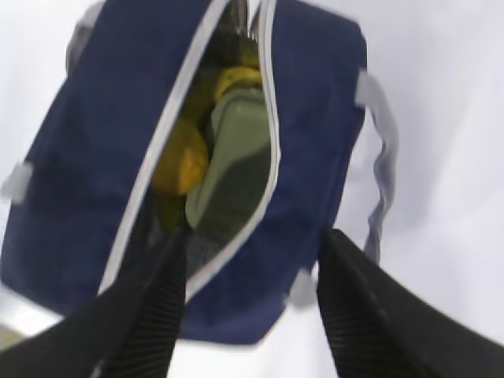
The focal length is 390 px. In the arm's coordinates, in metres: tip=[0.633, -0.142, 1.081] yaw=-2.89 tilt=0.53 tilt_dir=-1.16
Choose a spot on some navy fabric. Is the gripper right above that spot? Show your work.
Navy fabric: at (87, 155)
Spot straight below the gripper: (261, 237)
Gap right in the image ≈ -0.090 m
Gap up in the image ≈ 0.044 m
Image right, in the arm's axes = (cos(yaw), sin(yaw)) = (cos(-2.89), sin(-2.89)) = (-0.969, -0.249)
Image up, in the arm's axes = (-sin(yaw), cos(yaw)) = (0.249, -0.969)
Move = gap right × image right + gap up × image up = -0.090 × (-0.969, -0.249) + 0.044 × (0.249, -0.969) = (0.098, -0.020) m
Target = tip + move = (0.633, -0.142) + (0.098, -0.020) = (0.731, -0.162) m
Distance to move = √(0.098² + (-0.020)²) = 0.100 m
Lined up (within 0.02 m)? 0.100 ≥ 0.02, so no
